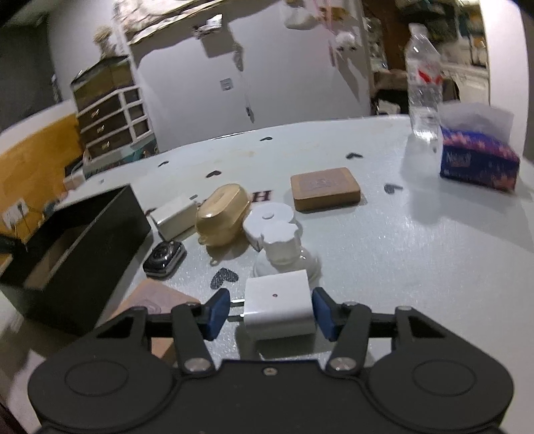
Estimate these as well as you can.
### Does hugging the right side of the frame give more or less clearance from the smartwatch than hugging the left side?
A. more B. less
A

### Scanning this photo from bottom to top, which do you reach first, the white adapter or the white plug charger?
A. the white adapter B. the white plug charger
B

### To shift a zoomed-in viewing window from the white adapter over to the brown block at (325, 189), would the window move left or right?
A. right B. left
A

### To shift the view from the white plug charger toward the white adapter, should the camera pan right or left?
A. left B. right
A

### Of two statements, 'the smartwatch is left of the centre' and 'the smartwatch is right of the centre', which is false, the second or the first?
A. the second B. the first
A

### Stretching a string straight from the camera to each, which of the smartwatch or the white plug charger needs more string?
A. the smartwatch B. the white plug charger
A

